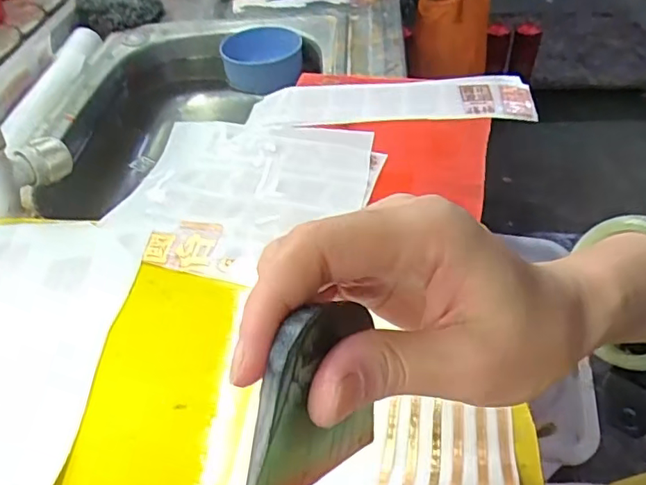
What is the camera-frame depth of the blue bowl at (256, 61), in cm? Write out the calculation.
Edges: (221, 58), (303, 58)
True size across the view ≈ 11.2 cm
Size in pixels = 303 - 221 = 82 px
Focal length ≈ 550 px
Depth = focal length · true size / size in pixels = 550 · 11.2 / 82 = 75.1 cm
